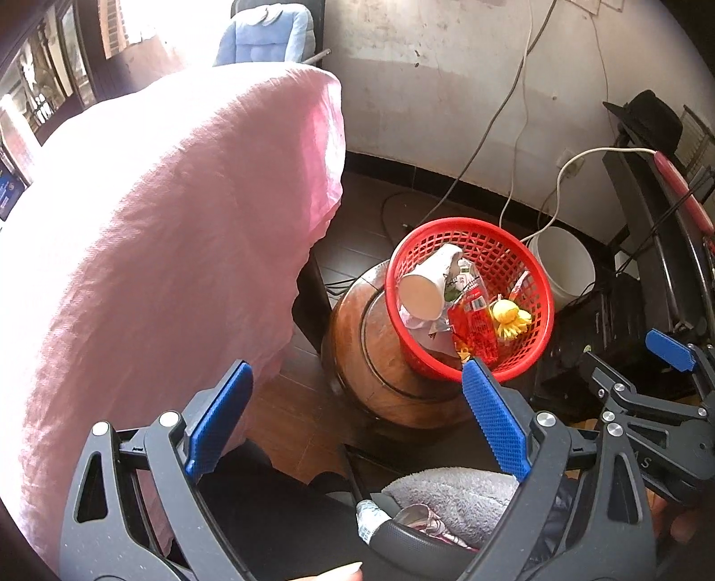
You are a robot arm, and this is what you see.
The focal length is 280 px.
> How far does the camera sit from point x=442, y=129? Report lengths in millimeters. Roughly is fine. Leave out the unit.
831
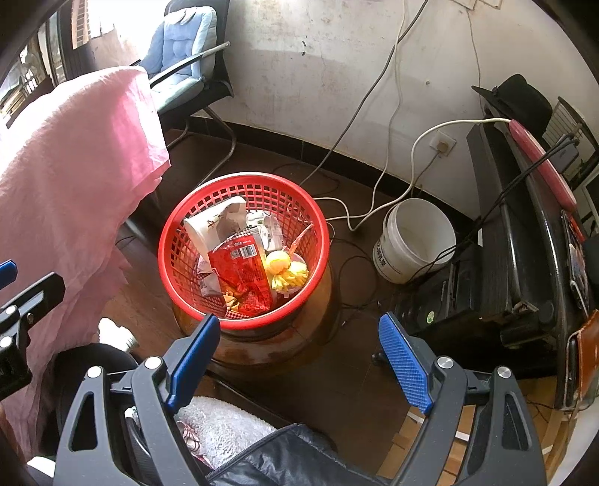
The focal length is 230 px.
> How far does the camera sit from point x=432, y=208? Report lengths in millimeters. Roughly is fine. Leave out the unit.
731
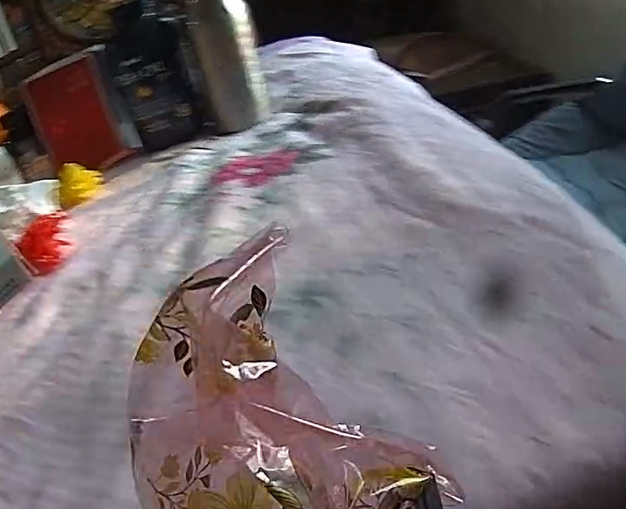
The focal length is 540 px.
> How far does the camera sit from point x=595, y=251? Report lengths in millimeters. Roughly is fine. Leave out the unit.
258
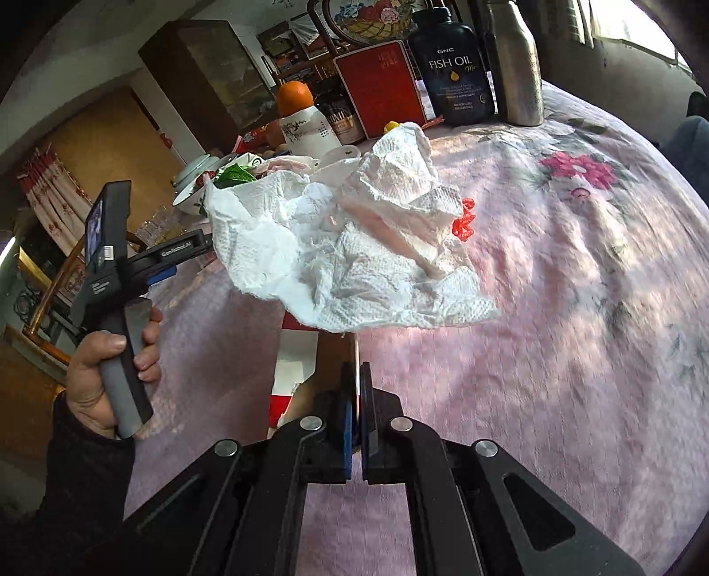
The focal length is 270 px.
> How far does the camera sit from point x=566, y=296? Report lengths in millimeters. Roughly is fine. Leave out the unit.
124
